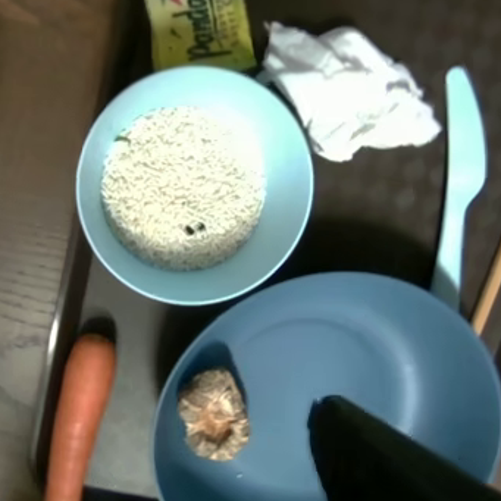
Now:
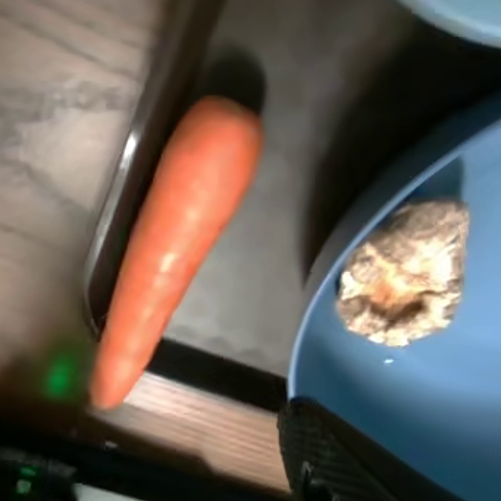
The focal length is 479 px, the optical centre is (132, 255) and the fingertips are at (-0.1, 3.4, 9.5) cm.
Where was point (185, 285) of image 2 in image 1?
[91, 443]
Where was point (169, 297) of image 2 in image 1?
[79, 451]
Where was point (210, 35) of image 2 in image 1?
[82, 305]
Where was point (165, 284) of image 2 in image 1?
[78, 444]
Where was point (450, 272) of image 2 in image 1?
[233, 408]
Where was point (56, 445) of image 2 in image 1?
out of view
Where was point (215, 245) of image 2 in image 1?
[103, 416]
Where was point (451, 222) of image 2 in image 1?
[220, 380]
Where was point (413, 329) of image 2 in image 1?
[229, 447]
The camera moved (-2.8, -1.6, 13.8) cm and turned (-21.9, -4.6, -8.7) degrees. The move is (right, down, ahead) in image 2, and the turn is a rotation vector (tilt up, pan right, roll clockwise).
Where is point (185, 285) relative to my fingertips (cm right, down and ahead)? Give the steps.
In image 1: (91, 443)
Lens distortion: small
Corrected for the turn = (91, 443) rotated by (21.9, 4.6, 8.7) degrees = (119, 246)
Shift in x = 119 - 185 = -66 px
Pixels from centre = 119 - 132 = -13 px
Depth = (focal length * move right - pixels from centre * move ahead) / shift = (479 * (-2.8) - (-13) * 13.8) / (-66) = (-1341.2 - (-179.4)) / (-66) = -1161.8 / (-66) = 17.6 cm
Right of the camera = (x - centre x) * depth / focal length = (185 - 132) * 17.6 / 479 = 1.9 cm
Down from the camera = (y - centre y) * depth / focal length = (285 - 255) * 17.6 / 479 = 1.1 cm
Offset = (right, down, depth) - fingertips = (1.9, 1.1, 17.6) - (-0.1, 3.4, 9.5) = (2.0, -2.3, 8.1) cm
Would the fingertips close on that exact spot? no
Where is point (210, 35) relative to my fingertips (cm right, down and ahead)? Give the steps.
In image 1: (82, 305)
Lens distortion: small
Corrected for the turn = (82, 305) rotated by (21.9, 4.6, 8.7) degrees = (127, 113)
Shift in x = 127 - 210 = -83 px
Pixels from centre = 127 - 132 = -5 px
Depth = (focal length * move right - pixels from centre * move ahead) / shift = (479 * (-2.8) - (-5) * 13.8) / (-83) = (-1341.2 - (-69)) / (-83) = -1272.2 / (-83) = 15.3 cm
Right of the camera = (x - centre x) * depth / focal length = (210 - 132) * 15.3 / 479 = 2.5 cm
Down from the camera = (y - centre y) * depth / focal length = (35 - 255) * 15.3 / 479 = -7.0 cm
Offset = (right, down, depth) - fingertips = (2.5, -7.0, 15.3) - (-0.1, 3.4, 9.5) = (2.6, -10.4, 5.8) cm
Would the fingertips close on that exact spot? no
